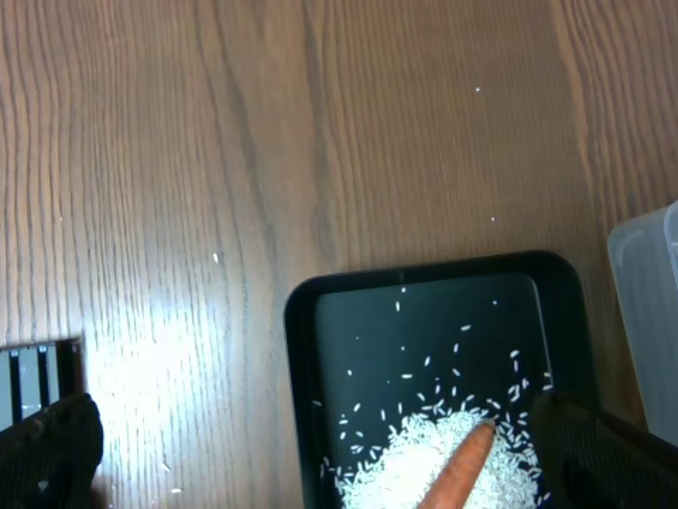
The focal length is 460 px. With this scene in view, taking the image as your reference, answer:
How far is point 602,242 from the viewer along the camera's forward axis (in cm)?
33.8

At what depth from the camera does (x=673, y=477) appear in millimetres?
65

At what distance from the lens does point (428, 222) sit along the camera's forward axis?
33.6 centimetres

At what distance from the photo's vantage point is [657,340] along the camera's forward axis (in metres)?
0.30

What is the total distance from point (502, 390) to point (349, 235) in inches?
5.95

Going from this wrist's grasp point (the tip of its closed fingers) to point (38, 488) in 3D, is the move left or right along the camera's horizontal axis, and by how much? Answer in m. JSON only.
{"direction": "left", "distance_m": 0.046}

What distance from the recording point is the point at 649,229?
0.959 feet

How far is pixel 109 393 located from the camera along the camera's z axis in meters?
0.32

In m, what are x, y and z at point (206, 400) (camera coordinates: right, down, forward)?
(-0.094, 0.103, 0.319)

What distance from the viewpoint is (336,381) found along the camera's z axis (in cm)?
32.0

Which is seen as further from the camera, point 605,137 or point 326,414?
point 605,137

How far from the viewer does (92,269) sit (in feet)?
1.07

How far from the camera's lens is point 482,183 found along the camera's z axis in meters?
0.34

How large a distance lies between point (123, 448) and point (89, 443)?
263mm

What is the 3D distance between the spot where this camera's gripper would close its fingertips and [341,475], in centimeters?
24.7

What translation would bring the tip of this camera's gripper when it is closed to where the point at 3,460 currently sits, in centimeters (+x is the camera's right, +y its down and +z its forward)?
(-4.4, -0.3, -2.9)

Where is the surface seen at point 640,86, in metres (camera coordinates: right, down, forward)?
(0.224, -0.125, 0.352)

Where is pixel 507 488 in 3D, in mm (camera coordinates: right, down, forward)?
(113, 157, 312)

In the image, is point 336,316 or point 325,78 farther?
point 325,78

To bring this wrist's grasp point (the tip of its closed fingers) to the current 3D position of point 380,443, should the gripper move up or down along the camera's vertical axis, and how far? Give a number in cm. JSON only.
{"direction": "down", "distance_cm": 9.5}

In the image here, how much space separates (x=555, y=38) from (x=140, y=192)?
33.4 cm

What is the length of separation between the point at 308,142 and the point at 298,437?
20.6 centimetres

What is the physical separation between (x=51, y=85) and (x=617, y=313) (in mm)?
454

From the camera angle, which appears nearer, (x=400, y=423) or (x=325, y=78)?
(x=400, y=423)

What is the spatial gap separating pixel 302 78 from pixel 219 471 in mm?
292
